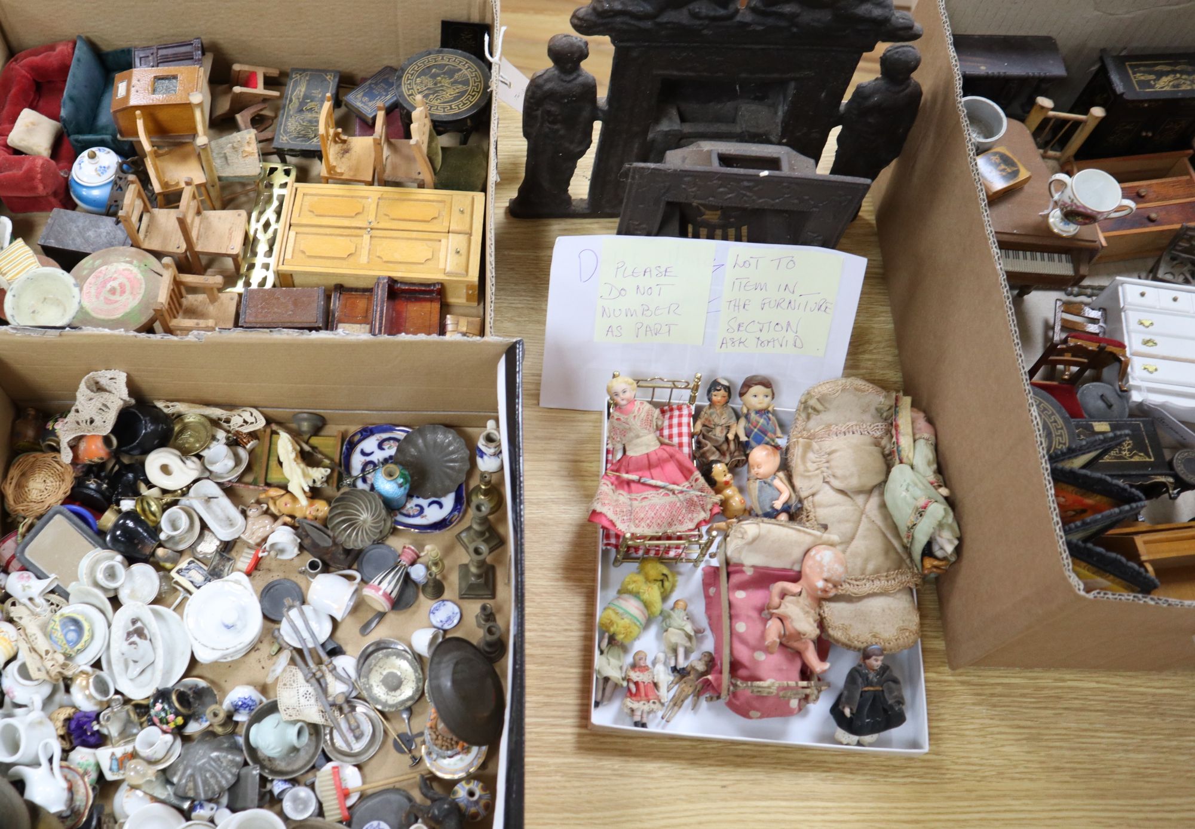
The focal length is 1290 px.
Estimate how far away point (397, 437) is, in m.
0.84
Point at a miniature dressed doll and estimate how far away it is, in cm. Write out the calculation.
Location: (647, 474)
Endpoints: (613, 379), (669, 532)
Size in the image = sqrt((669 - 613)^2 + (532 - 379)^2) = 163 px
Physical size ≈ 10.0 cm
Depth = focal length * physical size / size in the image = 1290 * 10.0 / 163 = 79.1 cm
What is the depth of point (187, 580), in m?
0.79
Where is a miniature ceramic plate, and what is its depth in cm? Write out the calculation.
Location: (381, 454)
Endpoints: (349, 435), (448, 527)
Size in the image = sqrt((448 - 349)^2 + (527 - 435)^2) = 135 px
Physical size ≈ 8.7 cm
Depth = focal length * physical size / size in the image = 1290 * 8.7 / 135 = 83.1 cm
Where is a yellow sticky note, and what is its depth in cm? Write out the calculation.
Location: (778, 300)
Endpoints: (718, 321), (841, 275)
Size in the image = sqrt((841 - 718)^2 + (321 - 275)^2) = 131 px
Physical size ≈ 8.5 cm
Depth = focal length * physical size / size in the image = 1290 * 8.5 / 131 = 83.7 cm
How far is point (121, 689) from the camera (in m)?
0.75
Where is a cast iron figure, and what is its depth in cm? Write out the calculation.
Location: (557, 128)
Endpoints: (540, 216), (573, 34)
Size in the image = sqrt((573 - 540)^2 + (216 - 34)^2) = 185 px
Physical size ≈ 12.3 cm
Depth = focal length * physical size / size in the image = 1290 * 12.3 / 185 = 85.8 cm
